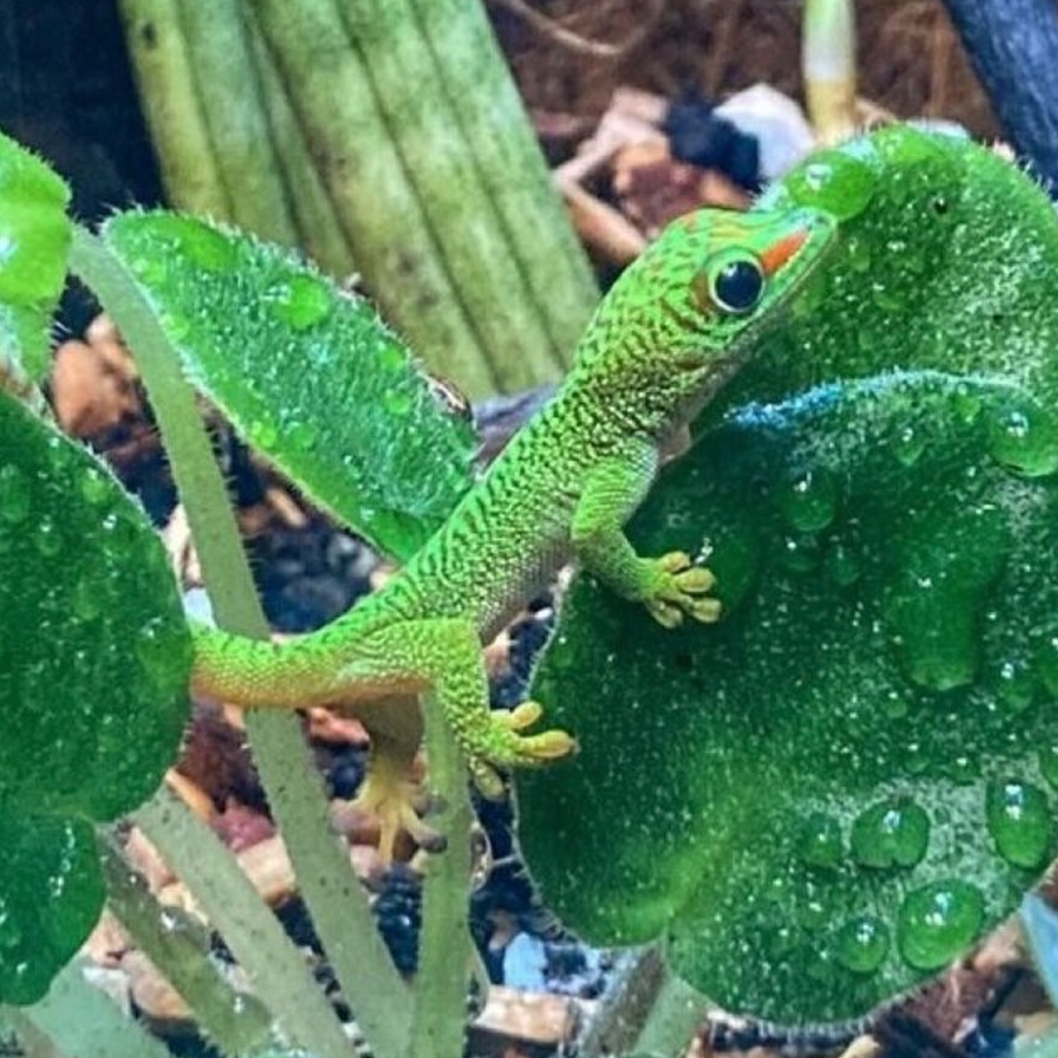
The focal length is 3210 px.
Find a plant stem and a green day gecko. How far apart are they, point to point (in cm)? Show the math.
Plant stem: at (247, 619), depth ≈ 19.2 cm
Green day gecko: at (542, 517), depth ≈ 19.6 cm
Gap across the image ≈ 1.9 cm
Depth gap = 19.6 − 19.2 = 0.4 cm
Distance = √(gap across the image² + depth gap²) = √(1.9² + 0.4²) = 1.9 cm
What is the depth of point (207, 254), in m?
0.19
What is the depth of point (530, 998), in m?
0.22
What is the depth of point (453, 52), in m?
0.28
